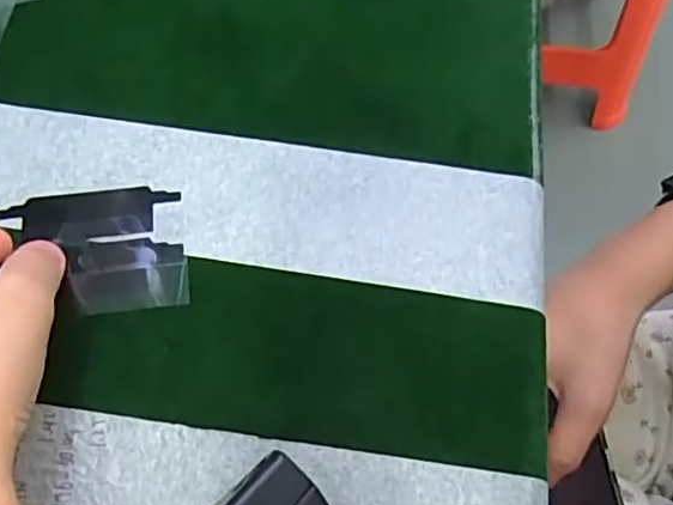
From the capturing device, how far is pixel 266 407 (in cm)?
21.3

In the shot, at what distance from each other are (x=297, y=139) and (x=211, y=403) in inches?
4.06

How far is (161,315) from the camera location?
22.7 centimetres

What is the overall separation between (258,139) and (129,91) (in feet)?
0.180

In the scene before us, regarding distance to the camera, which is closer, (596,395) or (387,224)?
(387,224)

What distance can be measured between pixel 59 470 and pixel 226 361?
59 mm

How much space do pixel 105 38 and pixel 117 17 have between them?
0.52 inches

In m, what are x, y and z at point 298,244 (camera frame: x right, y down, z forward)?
(-0.013, -0.003, 0.240)

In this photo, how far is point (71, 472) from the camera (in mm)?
204

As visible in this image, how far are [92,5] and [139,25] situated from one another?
0.025 metres

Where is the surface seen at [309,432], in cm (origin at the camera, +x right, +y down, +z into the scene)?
(-0.8, 5.5, 21.1)

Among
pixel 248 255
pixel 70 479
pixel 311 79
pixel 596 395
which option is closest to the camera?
pixel 70 479

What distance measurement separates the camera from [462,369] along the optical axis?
8.70 inches

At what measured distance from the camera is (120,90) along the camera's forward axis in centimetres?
26.6

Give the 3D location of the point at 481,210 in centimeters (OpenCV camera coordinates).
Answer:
(5.2, -1.5, 25.0)

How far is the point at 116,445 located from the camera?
0.208 meters

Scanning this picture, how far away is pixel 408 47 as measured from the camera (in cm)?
28.6

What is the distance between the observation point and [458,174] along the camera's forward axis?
25.6 cm

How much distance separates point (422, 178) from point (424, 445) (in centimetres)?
9.6

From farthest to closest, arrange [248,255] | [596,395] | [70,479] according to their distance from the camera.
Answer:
[596,395]
[248,255]
[70,479]

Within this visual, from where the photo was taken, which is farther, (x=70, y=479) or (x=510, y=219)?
(x=510, y=219)

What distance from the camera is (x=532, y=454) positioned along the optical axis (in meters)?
0.211

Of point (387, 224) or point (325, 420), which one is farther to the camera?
point (387, 224)
